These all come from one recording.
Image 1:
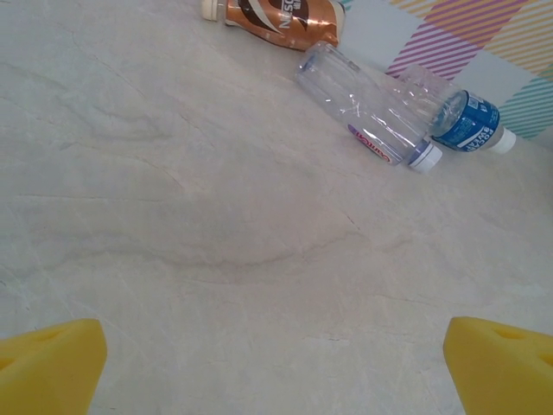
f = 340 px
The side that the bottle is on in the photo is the right.
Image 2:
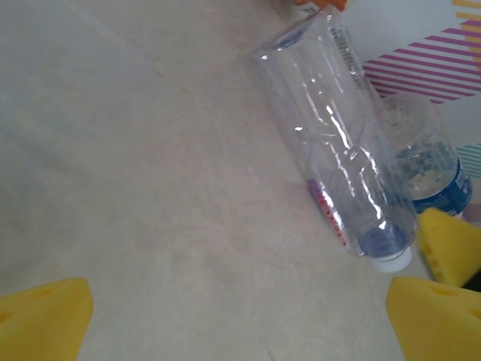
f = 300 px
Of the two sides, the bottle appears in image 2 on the right.
